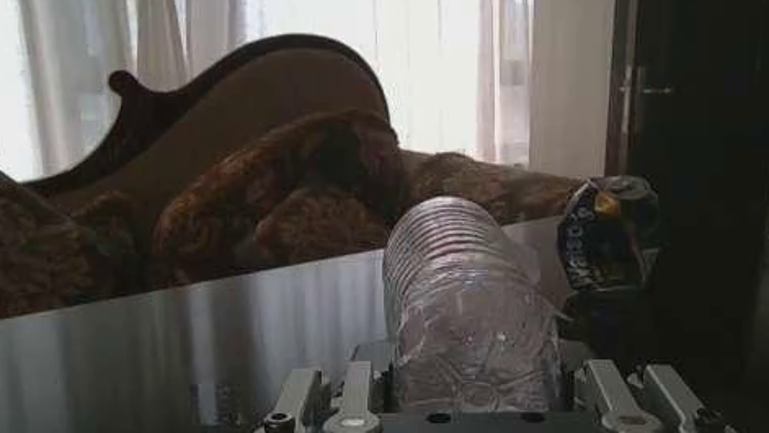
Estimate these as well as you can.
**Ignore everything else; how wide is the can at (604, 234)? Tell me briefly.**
Edge to edge, the can at (604, 234) spans 8.8 cm.

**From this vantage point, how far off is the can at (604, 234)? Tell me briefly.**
Along the camera's viewing axis, the can at (604, 234) is 53.5 cm out.

